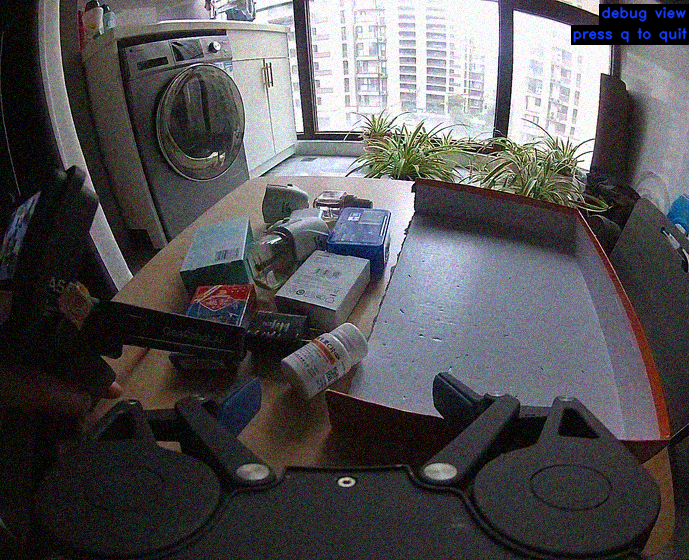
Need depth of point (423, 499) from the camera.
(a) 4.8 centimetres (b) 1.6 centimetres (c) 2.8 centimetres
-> a
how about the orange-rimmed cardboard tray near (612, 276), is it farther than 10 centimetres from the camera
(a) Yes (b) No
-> a
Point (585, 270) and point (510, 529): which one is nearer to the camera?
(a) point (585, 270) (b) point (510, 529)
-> b
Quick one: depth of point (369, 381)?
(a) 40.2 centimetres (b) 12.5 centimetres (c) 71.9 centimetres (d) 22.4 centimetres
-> d
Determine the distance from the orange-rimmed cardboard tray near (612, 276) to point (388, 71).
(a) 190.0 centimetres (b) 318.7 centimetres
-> a
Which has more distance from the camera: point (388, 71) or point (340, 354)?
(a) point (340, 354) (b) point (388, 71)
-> b
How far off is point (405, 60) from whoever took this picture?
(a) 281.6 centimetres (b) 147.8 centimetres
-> b
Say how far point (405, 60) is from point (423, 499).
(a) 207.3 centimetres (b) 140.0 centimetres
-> a
